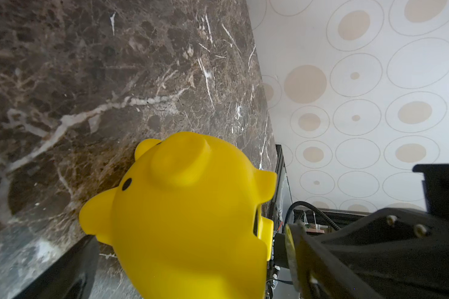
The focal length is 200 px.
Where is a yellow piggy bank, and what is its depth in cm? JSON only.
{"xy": [186, 230], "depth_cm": 9.1}
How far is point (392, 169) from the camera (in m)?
0.580
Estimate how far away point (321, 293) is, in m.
0.081
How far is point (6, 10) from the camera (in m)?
0.107
